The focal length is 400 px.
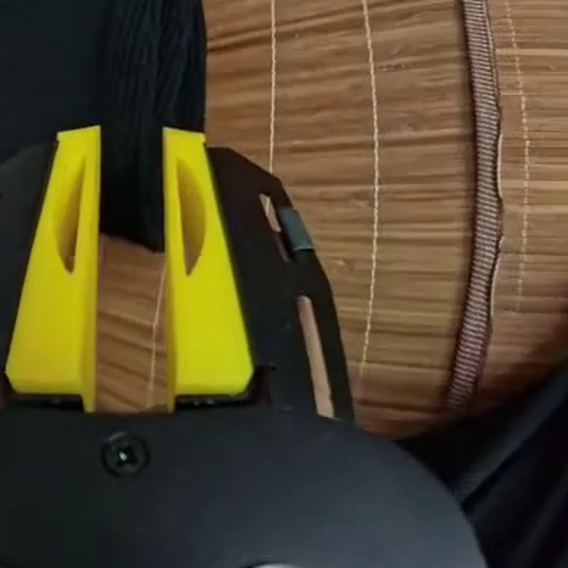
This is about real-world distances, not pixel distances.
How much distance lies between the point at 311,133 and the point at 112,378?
0.805 ft

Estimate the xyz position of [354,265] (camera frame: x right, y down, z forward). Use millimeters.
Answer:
(43, -10, 252)

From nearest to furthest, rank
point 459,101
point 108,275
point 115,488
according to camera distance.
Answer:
point 115,488, point 459,101, point 108,275

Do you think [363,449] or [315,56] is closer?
[363,449]

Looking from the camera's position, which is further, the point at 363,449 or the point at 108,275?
the point at 108,275

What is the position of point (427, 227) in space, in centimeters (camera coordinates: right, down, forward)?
(8.4, -2.8, 23.6)

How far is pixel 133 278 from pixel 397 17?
27.0 centimetres

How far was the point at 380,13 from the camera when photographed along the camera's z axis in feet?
0.763

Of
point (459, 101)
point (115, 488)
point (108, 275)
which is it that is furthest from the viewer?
point (108, 275)

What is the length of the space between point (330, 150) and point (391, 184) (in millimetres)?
45

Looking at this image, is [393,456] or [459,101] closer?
[393,456]

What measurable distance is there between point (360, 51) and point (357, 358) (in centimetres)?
19.1

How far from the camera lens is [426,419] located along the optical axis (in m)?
0.240

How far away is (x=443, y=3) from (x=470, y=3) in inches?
0.73

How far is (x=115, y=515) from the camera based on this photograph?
47 millimetres

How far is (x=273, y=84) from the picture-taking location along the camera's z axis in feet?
0.860

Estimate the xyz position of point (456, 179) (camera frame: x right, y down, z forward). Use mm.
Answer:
(103, -53, 228)

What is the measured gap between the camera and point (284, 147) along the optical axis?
26.3 centimetres

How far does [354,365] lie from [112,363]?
0.625 feet

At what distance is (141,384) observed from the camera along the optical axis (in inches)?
12.13

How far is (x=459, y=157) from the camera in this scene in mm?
226

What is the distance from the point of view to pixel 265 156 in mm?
267

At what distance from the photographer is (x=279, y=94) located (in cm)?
26.1
